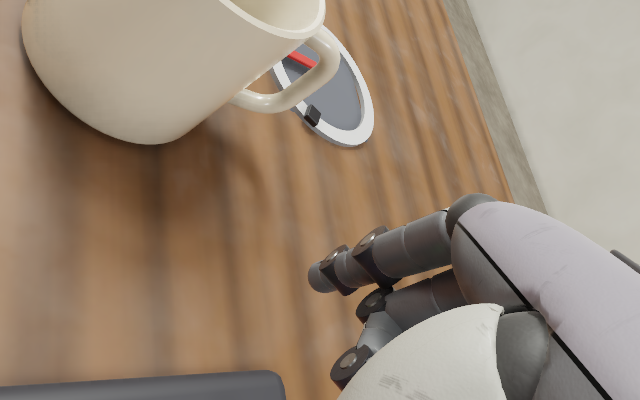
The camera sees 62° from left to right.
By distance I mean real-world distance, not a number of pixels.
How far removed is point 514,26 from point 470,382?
13.885 feet

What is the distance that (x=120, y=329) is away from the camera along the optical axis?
218 millimetres

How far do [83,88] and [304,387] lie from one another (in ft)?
0.590

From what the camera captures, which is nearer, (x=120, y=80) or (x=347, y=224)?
(x=120, y=80)

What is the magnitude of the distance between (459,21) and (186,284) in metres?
3.906

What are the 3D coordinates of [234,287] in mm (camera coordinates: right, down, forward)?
(-43, 45, 271)

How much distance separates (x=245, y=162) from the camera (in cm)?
31.6

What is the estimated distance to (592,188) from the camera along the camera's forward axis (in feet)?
10.819

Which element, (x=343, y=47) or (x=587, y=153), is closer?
(x=343, y=47)

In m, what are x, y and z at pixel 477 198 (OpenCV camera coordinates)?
(0.036, 0.000, 0.121)

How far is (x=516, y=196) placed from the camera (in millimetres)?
3132

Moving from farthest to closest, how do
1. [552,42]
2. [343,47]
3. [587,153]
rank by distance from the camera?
1. [552,42]
2. [587,153]
3. [343,47]

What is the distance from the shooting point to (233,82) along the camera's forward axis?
9.06 inches

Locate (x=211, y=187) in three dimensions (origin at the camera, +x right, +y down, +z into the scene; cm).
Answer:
(-5.9, -0.7, 28.7)

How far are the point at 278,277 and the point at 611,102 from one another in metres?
3.591

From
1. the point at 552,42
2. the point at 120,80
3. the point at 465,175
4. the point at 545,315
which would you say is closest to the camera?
the point at 545,315

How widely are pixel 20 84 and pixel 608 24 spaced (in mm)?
3897

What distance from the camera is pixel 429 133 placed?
1.764ft

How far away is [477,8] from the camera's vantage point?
410.1 centimetres

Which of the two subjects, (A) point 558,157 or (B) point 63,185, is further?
(A) point 558,157

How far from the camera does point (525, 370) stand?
73mm

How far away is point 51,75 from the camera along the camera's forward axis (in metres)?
0.229

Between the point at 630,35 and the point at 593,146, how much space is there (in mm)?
720
